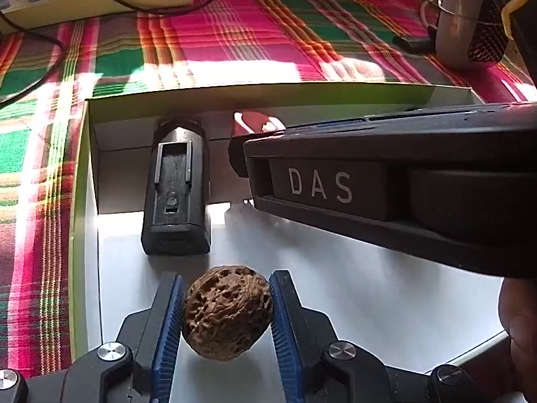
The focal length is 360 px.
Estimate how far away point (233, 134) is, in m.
0.175
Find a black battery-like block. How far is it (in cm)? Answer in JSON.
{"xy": [176, 227], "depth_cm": 13.5}
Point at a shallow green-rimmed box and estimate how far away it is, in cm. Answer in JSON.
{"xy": [418, 314], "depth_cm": 13.6}
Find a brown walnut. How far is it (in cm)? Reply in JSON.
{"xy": [229, 306], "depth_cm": 10.3}
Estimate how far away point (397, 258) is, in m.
0.155
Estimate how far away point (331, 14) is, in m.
0.349
